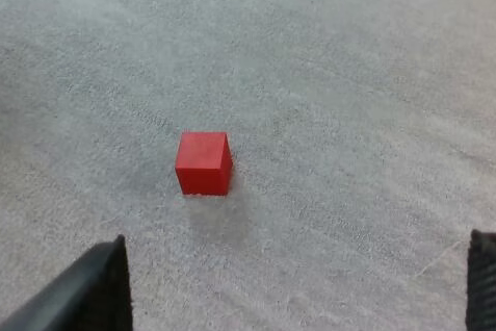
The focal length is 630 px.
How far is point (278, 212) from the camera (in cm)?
52.2
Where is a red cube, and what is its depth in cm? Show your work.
Location: (205, 164)
Opposite edges: (203, 132), (203, 194)
Size in pixels = 194 − 132 = 62 px
Physical size ≈ 5.2 cm
Depth = focal length × physical size ÷ size in pixels = 630 × 5.2 ÷ 62 = 52.8 cm
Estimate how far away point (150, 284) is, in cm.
49.0
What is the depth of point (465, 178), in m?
0.528
